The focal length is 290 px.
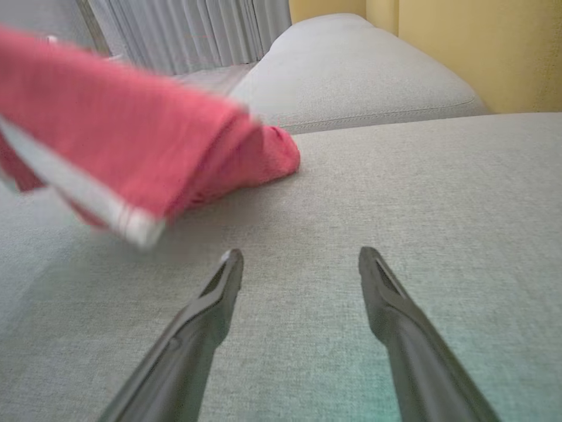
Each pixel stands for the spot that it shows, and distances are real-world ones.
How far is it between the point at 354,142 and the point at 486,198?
149 millimetres

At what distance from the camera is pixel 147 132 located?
0.17 m

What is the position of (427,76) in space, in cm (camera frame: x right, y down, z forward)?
(28.8, -26.3, 56.7)

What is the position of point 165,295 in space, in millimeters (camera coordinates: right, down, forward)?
(-71, 52, 177)

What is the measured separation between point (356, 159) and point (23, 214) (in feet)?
1.16

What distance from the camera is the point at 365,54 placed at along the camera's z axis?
760mm

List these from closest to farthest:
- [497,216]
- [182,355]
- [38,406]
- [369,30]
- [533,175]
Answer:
1. [182,355]
2. [38,406]
3. [497,216]
4. [533,175]
5. [369,30]

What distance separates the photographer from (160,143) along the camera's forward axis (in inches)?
6.57

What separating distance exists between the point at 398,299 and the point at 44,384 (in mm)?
186

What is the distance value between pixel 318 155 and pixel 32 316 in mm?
261

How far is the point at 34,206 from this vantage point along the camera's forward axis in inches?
12.83

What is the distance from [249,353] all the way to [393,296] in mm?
89

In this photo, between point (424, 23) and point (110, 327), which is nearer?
point (110, 327)

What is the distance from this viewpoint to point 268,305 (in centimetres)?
15.7

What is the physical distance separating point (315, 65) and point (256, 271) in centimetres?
68.3

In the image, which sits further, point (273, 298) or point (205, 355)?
point (273, 298)

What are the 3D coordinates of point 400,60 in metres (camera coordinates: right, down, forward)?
(0.275, -0.345, 0.673)

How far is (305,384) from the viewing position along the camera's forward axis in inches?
4.82

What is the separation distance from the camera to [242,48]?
3.42m

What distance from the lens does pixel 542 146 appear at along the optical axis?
0.807 ft

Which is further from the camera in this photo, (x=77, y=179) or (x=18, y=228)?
(x=18, y=228)

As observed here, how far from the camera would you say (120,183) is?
16.4 cm

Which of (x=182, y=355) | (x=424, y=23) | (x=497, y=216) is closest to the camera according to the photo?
(x=182, y=355)
